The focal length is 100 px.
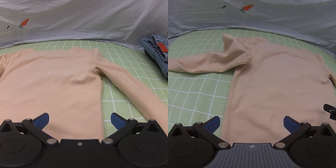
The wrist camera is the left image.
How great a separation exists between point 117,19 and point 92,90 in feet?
1.340

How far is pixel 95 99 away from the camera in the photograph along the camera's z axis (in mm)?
204

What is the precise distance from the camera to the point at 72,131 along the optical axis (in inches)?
5.92

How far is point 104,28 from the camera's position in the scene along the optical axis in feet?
1.425

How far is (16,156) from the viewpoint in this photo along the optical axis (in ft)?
0.103

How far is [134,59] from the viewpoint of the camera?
0.360m

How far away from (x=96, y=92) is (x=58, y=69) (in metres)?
0.131

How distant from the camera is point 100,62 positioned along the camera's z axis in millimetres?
292

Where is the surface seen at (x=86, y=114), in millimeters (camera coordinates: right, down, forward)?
(5, 59, 177)

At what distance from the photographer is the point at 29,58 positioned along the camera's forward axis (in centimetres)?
30.5

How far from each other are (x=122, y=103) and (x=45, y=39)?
47.7cm

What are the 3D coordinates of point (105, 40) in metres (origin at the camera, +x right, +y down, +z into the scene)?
(0.116, -0.234, 0.470)

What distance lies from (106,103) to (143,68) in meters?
0.237

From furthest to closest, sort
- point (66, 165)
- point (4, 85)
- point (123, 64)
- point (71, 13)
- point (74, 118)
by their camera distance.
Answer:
point (71, 13) → point (123, 64) → point (4, 85) → point (74, 118) → point (66, 165)

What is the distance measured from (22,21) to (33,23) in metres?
0.068

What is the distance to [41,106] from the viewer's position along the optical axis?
17.9cm

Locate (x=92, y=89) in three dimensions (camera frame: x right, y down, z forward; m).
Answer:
(0.019, 0.012, 0.221)

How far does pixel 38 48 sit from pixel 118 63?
0.346 metres

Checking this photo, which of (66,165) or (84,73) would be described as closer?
(66,165)

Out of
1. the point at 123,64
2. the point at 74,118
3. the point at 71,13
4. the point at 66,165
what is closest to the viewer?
the point at 66,165

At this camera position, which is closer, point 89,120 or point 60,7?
point 89,120

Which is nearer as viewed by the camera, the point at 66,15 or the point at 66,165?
the point at 66,165

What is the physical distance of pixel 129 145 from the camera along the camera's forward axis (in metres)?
0.046
